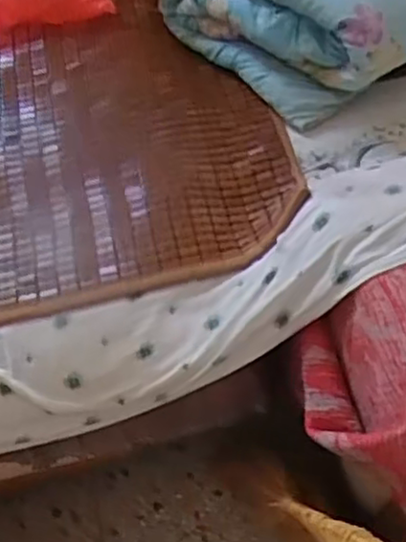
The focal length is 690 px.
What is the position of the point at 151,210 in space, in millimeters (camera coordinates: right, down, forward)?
(-73, -85, 999)

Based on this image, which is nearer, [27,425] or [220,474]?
[27,425]

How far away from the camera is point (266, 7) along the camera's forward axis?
104.5 centimetres

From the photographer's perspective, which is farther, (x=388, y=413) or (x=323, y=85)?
(x=323, y=85)

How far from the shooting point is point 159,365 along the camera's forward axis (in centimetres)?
89.6

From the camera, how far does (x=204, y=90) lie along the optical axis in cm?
116.0

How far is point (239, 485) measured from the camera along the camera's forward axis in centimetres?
120.9

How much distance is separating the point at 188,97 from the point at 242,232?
0.286 meters

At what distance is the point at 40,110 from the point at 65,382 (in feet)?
1.606

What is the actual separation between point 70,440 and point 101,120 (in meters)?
0.501

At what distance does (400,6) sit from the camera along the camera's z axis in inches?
38.52

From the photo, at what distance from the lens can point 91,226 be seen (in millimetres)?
1001

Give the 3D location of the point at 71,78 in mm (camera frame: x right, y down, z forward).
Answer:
(-214, -312, 1161)

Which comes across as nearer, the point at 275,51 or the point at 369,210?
the point at 369,210

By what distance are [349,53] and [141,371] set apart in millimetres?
536

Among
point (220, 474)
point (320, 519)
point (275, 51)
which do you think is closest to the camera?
point (320, 519)

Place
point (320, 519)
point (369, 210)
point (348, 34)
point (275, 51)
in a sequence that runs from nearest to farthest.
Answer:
point (320, 519), point (369, 210), point (348, 34), point (275, 51)

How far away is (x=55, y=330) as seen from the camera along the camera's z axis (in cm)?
91.9

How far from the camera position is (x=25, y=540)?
1181 mm

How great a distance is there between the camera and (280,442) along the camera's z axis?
4.076 feet

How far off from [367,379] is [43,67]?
793mm

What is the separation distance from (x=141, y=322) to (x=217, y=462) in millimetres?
438

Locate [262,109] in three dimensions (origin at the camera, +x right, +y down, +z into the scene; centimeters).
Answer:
(9.4, -25.1, 110.1)
